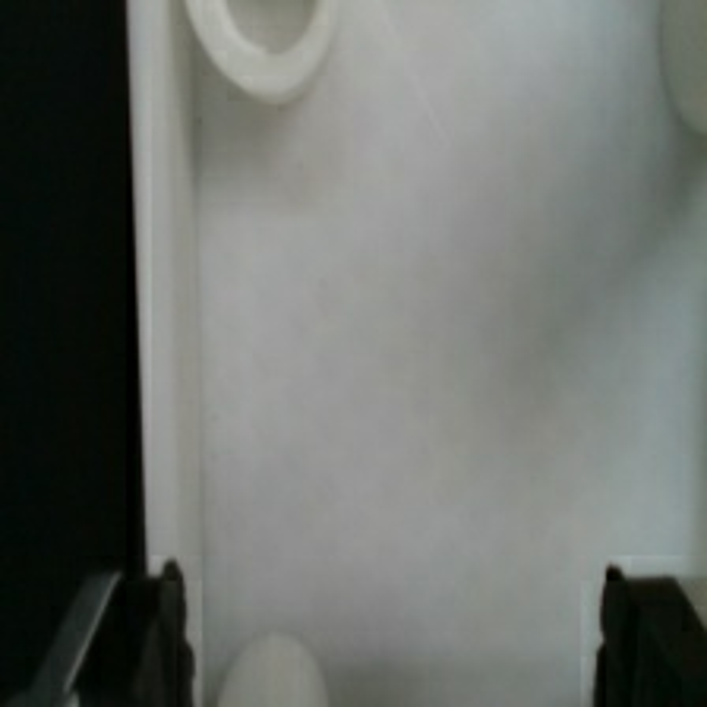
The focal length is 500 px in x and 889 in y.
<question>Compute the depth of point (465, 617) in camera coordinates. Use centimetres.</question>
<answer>Approximately 14.7 cm.</answer>
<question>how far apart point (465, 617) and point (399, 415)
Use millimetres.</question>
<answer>Approximately 41 mm.</answer>
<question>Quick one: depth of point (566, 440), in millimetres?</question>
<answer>Approximately 143 mm.</answer>
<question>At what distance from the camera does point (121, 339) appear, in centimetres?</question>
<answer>Approximately 12.9 cm.</answer>
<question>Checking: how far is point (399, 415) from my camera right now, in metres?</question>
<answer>Approximately 0.136 m.</answer>
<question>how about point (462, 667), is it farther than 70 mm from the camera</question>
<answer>Yes.</answer>
